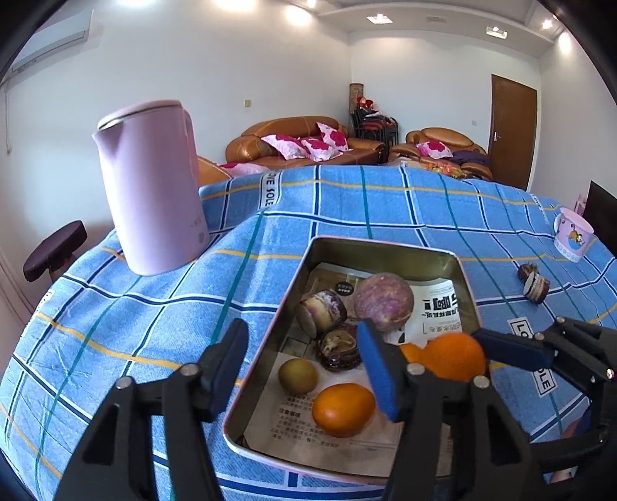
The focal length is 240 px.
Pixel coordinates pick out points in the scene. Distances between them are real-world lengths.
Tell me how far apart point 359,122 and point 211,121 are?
8.196 ft

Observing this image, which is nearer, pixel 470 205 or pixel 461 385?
pixel 461 385

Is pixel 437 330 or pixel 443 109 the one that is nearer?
pixel 437 330

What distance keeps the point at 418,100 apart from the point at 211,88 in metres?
3.28

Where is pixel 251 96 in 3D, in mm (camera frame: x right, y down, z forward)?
(-566, -1899, 2149)

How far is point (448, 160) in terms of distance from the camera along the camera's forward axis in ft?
8.39

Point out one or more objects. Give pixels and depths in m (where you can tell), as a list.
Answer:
- tall pink kettle [152,189]: 0.224 m
- pink cup [573,239]
- round purple fruit [384,301]: 0.164 m
- small green-brown fruit [298,376]: 0.141 m
- pink metal tin [386,247]: 0.217 m

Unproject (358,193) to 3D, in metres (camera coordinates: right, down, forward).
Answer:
(0.092, -0.113, 0.359)

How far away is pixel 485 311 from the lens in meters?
0.19

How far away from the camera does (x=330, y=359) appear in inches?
6.04

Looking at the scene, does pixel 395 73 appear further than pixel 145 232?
Yes

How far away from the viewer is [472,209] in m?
0.33

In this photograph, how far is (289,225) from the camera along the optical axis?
31.5 cm

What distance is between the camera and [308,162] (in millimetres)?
1946

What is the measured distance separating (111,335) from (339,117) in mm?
4223

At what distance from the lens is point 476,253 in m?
0.27

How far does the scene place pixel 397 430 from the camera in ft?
0.39

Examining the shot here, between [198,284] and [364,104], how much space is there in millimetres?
4175
